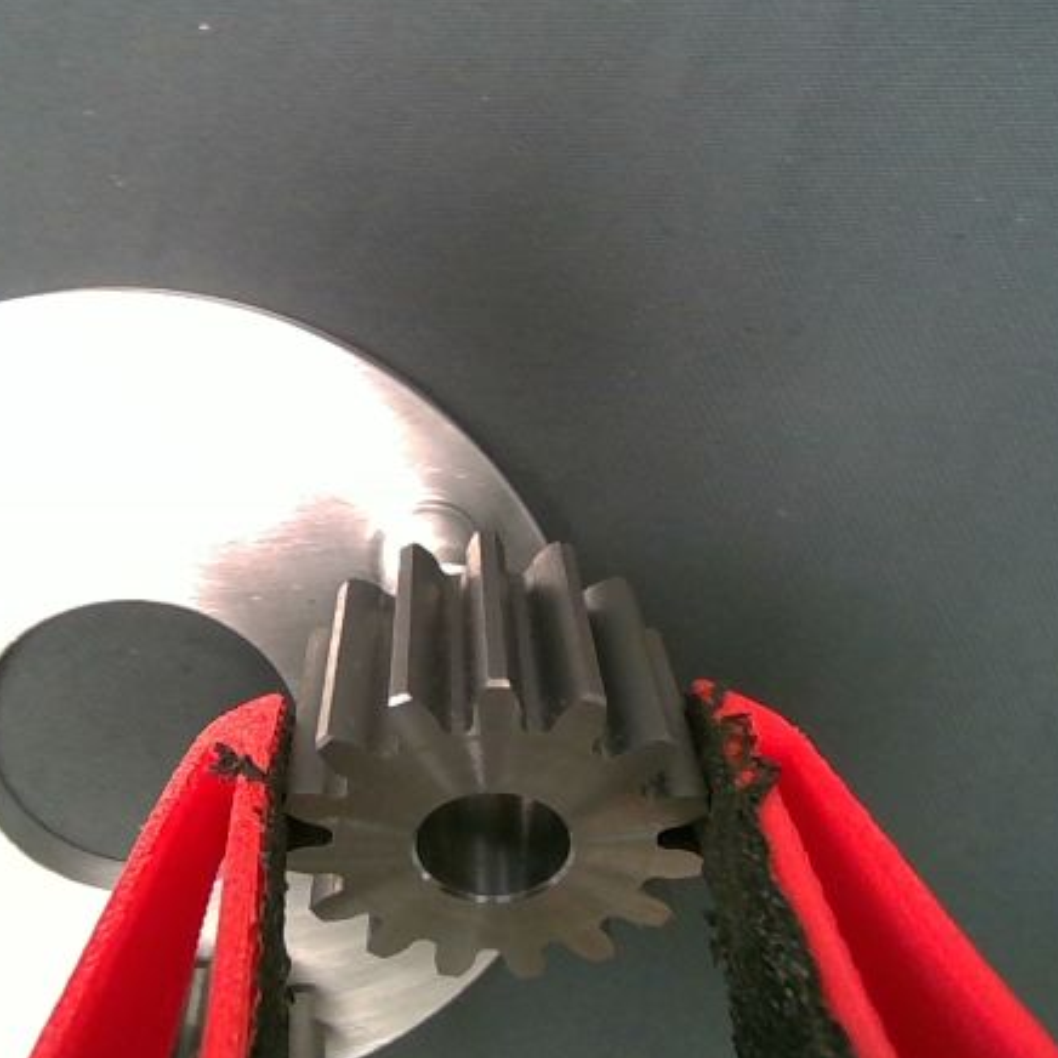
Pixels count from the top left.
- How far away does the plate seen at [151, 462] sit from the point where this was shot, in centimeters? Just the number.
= 13.1
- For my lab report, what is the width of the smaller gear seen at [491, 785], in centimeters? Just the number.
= 3.5
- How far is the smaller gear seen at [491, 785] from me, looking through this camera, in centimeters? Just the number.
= 8.4
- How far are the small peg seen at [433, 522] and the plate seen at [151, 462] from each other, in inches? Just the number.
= 1.6
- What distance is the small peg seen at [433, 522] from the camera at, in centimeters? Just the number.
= 13.2
